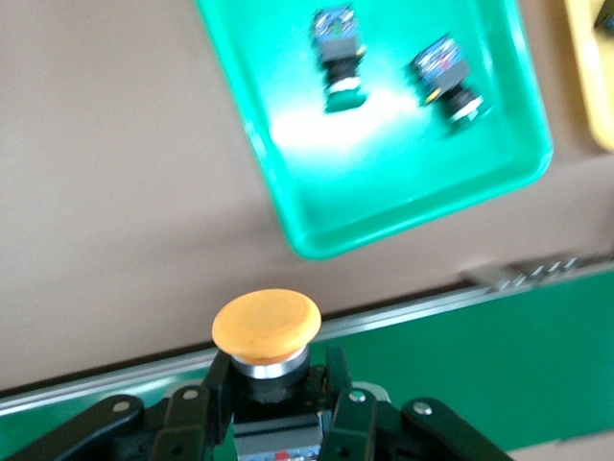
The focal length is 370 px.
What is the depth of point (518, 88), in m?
0.33
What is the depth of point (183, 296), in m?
0.37
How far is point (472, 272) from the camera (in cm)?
37.2
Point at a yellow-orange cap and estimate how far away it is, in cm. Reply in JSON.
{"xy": [266, 326], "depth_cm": 13.6}
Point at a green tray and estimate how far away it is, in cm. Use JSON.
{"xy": [402, 183], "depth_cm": 35.9}
